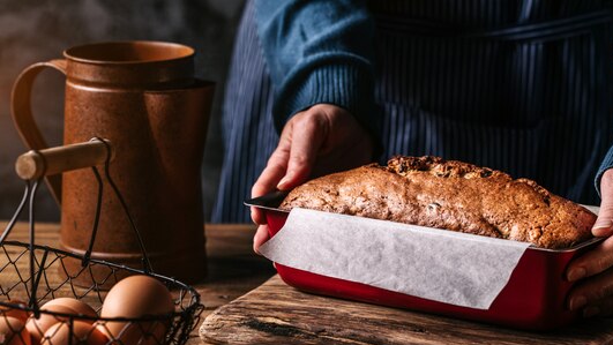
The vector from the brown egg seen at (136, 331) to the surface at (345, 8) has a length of 0.533 meters.
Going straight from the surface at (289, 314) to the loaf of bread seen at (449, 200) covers 0.146 meters.
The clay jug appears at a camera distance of 1.224 meters.
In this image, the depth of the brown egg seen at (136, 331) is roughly 0.981 meters.
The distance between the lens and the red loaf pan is 1.110 meters.
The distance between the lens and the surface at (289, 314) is 1.140 meters.
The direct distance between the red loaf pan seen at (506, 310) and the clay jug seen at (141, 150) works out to 0.322 meters.
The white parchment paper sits 1.123 meters from the camera.
